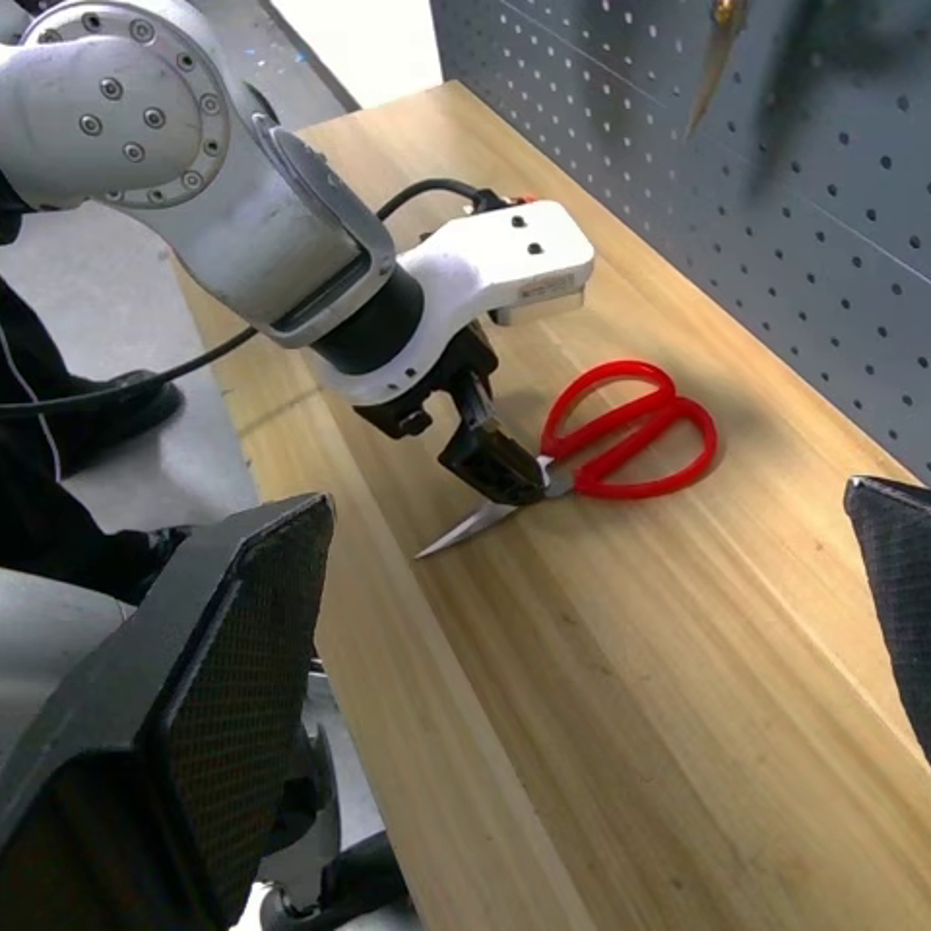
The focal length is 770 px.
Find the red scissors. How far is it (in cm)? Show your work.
Position in the image: (656, 412)
Opposite edges: (544, 430), (716, 430)
Size in the image = 716 − 544 = 172 px
Actual size ≈ 9.0 cm
Depth = focal length × actual size / size in the image = 770 × 9.0 / 172 = 40.3 cm
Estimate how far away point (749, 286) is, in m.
0.43
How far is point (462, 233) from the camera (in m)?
0.32
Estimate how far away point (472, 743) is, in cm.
31.5
